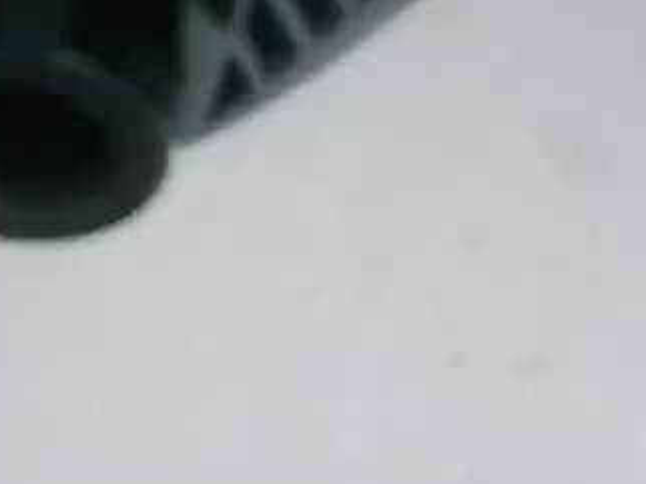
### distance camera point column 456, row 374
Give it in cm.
28.2 cm

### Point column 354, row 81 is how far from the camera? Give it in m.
0.258 m

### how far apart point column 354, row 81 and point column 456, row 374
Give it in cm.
9.4 cm

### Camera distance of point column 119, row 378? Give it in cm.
25.3 cm

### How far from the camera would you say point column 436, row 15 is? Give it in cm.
26.1 cm

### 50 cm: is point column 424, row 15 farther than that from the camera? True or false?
False

